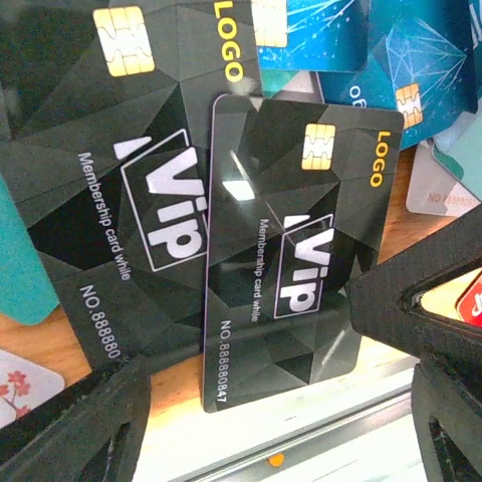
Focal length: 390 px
1. In pixel coordinates, is x of the blue card seen at (319, 35) minus x of the gold chip seen at (124, 37) negative or positive?
positive
2. If the photo were flipped vertically, which side would the gold chip seen at (124, 37) be on, right or left?
left
3. If the robot shifts sideways to the camera's right, does it go away from or toward the blue card seen at (319, 35)?
toward
